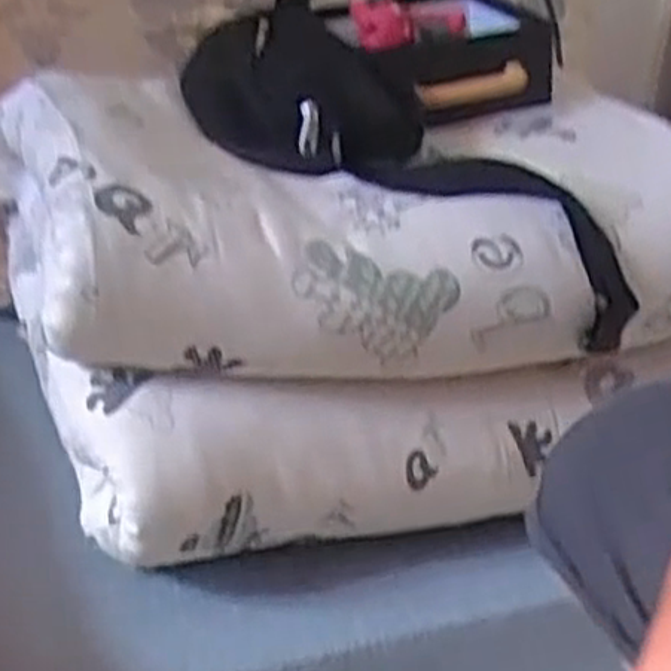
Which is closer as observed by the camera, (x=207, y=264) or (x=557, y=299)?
(x=207, y=264)

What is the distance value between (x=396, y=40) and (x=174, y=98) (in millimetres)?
195

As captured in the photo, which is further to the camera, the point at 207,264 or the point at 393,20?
the point at 393,20

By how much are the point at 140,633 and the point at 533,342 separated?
33.4 cm

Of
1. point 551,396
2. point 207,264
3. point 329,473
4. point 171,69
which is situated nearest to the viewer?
point 207,264

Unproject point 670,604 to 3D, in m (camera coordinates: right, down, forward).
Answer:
(0.107, 0.086, 0.329)

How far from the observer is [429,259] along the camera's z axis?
70.1 centimetres

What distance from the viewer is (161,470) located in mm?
651

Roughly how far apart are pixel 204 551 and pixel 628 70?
88.8 centimetres

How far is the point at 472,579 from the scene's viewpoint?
2.529 ft

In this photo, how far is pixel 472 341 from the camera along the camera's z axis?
71.4 cm

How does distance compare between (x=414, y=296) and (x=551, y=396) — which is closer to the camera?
(x=414, y=296)

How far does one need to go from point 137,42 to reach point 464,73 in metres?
0.313

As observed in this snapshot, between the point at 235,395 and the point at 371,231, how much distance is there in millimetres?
148

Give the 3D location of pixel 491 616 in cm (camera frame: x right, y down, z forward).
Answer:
(11.3, 20.4, 74.9)

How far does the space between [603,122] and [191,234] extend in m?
0.404

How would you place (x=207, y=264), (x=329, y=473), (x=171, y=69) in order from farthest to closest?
(x=171, y=69), (x=329, y=473), (x=207, y=264)

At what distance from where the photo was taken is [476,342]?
71.8 centimetres

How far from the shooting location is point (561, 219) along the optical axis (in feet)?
2.420

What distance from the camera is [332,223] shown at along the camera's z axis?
70.8 cm

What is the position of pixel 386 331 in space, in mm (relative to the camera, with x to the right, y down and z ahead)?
(33, -3, 680)

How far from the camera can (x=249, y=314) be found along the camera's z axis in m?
0.639

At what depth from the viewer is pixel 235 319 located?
0.638 metres
